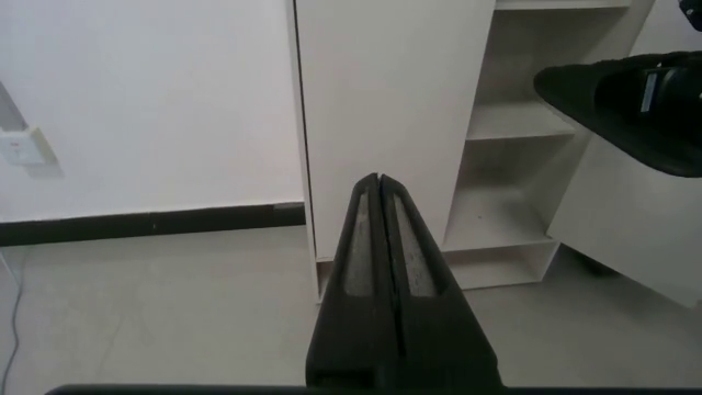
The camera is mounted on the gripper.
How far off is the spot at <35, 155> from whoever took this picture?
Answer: That's 62.1 cm.
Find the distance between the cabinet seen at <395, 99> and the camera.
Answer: 42.5 cm or so.
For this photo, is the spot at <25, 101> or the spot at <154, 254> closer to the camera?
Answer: It looks like the spot at <25, 101> is nearer.
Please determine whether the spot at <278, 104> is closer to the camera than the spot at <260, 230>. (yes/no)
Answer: yes
